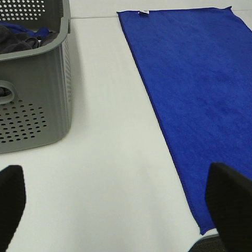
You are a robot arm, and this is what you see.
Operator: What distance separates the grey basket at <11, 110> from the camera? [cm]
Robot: 32.7 cm
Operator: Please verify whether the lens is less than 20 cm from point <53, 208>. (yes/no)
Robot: no
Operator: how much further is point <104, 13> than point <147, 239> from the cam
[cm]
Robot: 34.8 cm
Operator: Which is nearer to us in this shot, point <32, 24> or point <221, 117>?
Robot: point <221, 117>
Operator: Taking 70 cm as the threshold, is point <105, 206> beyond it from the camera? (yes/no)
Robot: no
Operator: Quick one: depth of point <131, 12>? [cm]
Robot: 70.7 cm
